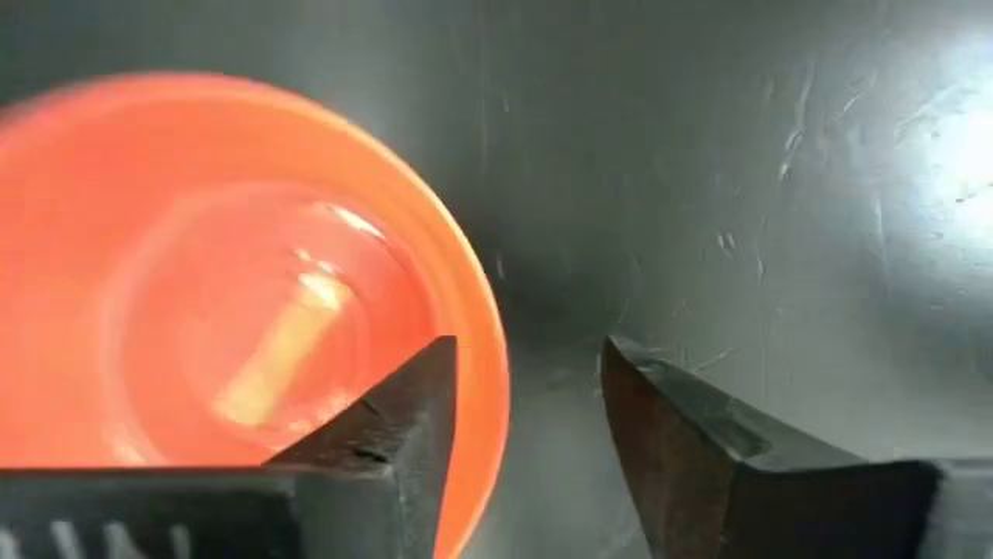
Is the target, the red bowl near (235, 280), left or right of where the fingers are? Left.
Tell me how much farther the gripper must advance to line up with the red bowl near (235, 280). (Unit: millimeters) 29 mm.
